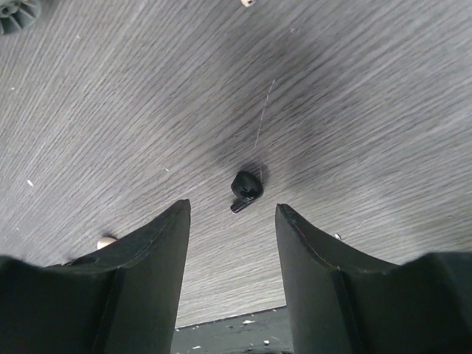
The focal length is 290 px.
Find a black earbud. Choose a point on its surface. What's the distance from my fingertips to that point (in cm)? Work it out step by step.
Where the fingertips would meet: pixel (231, 211), depth ~ 14.9 cm
Black earbud: pixel (246, 187), depth ~ 15.7 cm
Ahead = object depth - fingertip depth = 15.7 - 14.9 = 0.8 cm
Right of the fingertips ~ 0.8 cm
Down from the fingertips ~ -1.2 cm
Total distance = sqrt(ahead**2 + right**2 + down**2) = sqrt(0.8**2 + 0.8**2 + (-1.2)**2) = 1.6 cm
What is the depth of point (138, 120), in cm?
16.4
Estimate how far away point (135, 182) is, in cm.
19.1
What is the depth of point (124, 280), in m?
0.065
